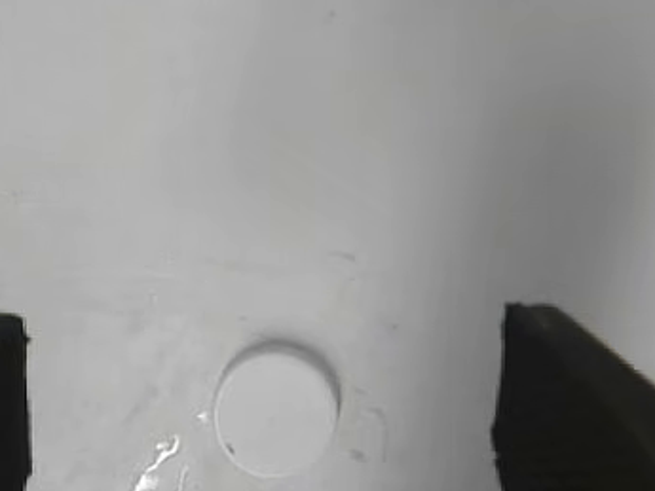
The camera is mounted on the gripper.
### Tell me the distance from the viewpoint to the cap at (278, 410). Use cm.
29.7 centimeters

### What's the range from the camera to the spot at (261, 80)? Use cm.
29.1 centimeters

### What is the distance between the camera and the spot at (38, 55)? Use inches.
11.4 inches

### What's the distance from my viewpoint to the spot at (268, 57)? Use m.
0.290 meters

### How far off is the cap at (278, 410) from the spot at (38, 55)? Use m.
0.136 meters

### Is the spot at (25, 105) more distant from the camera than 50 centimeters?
no

